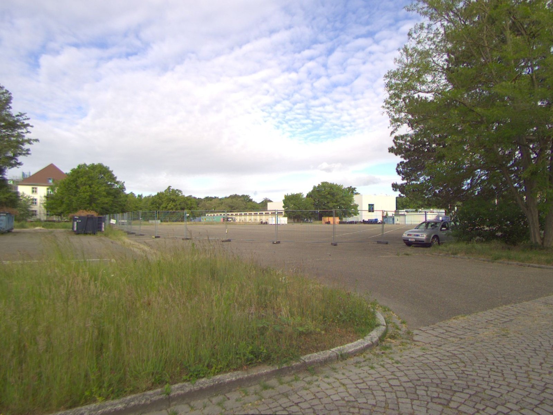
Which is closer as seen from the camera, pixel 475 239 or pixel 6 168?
pixel 475 239

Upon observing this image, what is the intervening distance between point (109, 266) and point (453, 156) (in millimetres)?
12958

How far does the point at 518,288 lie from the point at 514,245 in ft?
27.3

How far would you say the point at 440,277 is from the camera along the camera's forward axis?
29.0ft

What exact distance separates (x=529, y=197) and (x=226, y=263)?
43.8 ft

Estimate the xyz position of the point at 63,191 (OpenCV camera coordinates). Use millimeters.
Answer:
(-43388, -3046, 68273)

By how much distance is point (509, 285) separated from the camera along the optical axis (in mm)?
8057

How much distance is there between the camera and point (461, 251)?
47.0 ft

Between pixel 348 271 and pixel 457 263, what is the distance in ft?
14.6

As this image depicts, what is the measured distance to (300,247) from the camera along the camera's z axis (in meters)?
17.3

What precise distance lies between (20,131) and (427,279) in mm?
91486

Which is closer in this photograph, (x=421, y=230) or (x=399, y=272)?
(x=399, y=272)

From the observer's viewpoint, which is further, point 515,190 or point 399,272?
point 515,190

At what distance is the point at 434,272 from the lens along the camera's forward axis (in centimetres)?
957

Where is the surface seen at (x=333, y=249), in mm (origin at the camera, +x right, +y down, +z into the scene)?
(2686, 1920, 16209)

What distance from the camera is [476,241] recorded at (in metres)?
15.0

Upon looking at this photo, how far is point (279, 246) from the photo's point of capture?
17.6 m

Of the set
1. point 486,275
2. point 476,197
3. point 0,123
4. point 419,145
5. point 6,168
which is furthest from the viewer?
point 6,168

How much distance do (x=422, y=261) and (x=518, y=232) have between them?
7.17 meters

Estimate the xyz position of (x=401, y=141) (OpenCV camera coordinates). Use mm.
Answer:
(7173, -3646, 19731)

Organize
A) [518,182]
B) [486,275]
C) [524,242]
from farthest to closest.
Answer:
[518,182]
[524,242]
[486,275]

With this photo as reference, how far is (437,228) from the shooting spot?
746 inches

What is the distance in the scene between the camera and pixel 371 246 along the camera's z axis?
17697 millimetres
